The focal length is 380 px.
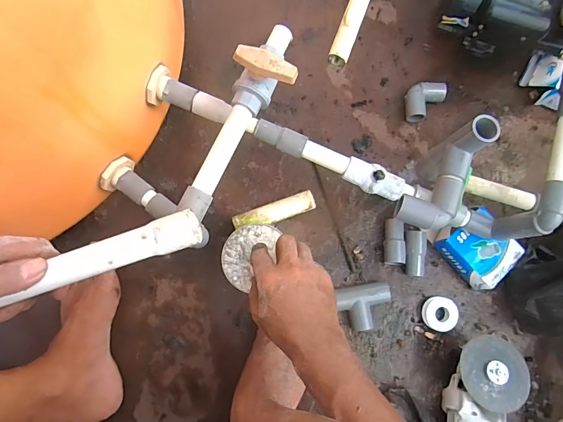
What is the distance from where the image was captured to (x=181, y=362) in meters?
0.597

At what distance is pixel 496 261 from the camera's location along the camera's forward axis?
1.935 ft

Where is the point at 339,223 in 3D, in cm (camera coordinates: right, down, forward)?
(9.8, 2.1, 64.3)

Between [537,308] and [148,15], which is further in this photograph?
[537,308]

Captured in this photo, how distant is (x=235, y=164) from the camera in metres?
0.659

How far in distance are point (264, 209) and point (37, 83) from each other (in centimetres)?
35.3

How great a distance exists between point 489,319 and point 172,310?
512 millimetres

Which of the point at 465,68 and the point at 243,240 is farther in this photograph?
the point at 465,68

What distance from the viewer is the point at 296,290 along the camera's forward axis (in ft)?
1.360

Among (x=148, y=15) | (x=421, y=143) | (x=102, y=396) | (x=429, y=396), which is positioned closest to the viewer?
(x=148, y=15)

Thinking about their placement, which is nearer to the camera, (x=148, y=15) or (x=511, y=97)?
(x=148, y=15)

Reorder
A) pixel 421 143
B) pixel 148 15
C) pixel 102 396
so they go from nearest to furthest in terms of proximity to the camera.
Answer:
pixel 148 15, pixel 102 396, pixel 421 143

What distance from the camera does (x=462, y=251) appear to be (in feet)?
1.946

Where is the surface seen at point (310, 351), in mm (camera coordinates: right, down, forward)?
(29, 143, 389)

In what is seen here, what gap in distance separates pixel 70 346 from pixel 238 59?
1.421 feet

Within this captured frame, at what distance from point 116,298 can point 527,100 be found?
771mm

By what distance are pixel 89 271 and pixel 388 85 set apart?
1.933ft

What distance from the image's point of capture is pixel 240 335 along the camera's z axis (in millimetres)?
606

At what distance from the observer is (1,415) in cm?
42.6

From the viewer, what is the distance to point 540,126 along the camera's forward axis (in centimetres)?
68.6

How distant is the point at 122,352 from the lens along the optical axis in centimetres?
59.4

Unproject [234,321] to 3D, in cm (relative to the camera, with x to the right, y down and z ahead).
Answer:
(-7.6, 17.8, 61.2)

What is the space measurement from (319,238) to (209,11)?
0.464 meters
